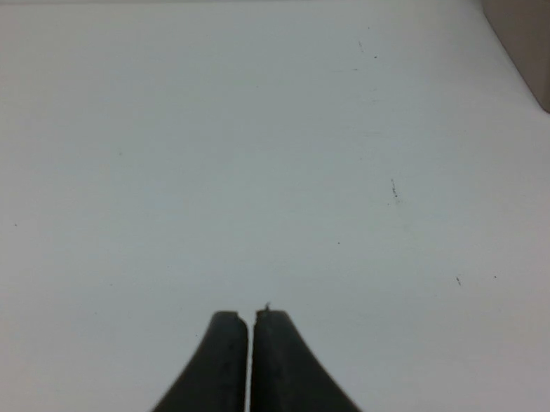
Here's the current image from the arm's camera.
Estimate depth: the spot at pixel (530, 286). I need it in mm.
~317mm
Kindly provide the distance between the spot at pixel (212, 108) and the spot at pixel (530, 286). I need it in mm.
~225mm
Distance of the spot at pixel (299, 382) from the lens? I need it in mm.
~89mm
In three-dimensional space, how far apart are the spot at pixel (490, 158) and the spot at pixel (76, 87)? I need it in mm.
~281mm
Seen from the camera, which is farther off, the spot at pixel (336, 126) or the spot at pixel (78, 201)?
the spot at pixel (336, 126)
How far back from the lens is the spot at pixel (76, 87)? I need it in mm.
~443mm
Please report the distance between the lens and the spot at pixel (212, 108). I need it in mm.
~427mm
